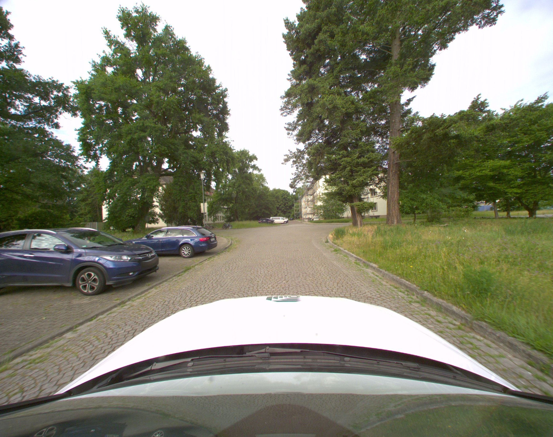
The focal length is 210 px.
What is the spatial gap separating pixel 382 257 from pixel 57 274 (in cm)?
871

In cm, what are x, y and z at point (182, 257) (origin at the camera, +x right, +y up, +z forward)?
(-468, -188, 988)

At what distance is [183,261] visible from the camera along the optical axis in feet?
28.9

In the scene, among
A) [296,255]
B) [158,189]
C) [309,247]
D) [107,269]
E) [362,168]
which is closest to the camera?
[107,269]

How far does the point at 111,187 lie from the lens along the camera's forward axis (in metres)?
28.9

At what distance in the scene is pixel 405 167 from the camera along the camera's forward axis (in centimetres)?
1757

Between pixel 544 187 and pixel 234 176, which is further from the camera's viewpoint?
pixel 234 176

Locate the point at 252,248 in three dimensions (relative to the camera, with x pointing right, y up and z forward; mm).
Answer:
(-1550, -1716, 11374)

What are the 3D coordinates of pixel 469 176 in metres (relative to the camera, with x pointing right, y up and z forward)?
(21.70, 4.56, 23.69)

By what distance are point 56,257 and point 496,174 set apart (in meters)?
31.9

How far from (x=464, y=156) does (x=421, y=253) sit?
12.5 m

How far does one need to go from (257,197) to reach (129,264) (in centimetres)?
6823

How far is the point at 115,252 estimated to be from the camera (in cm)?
519

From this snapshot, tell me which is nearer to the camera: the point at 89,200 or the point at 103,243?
the point at 103,243

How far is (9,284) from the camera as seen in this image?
4.85 m

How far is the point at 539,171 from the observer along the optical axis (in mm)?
20239

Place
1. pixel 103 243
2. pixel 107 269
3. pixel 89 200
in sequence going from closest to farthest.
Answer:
pixel 107 269 < pixel 103 243 < pixel 89 200

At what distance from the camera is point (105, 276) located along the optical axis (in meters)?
4.84

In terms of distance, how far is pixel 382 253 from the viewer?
6882 millimetres

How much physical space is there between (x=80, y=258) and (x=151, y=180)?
20311mm

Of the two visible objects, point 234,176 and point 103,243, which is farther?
point 234,176

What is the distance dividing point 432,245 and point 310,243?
668 cm

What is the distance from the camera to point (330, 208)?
51.5m
